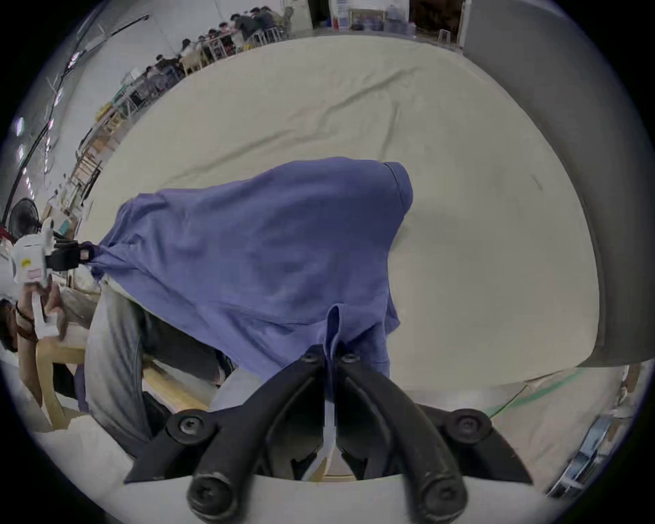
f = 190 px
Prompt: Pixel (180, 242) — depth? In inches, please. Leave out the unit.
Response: 8.1

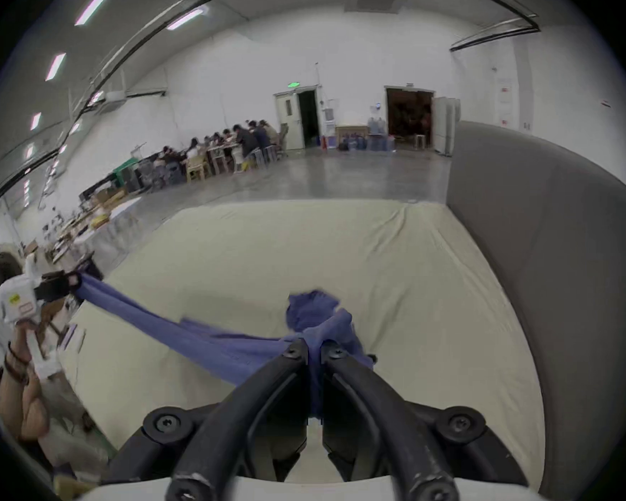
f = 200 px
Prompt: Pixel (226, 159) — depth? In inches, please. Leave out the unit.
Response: 189.7

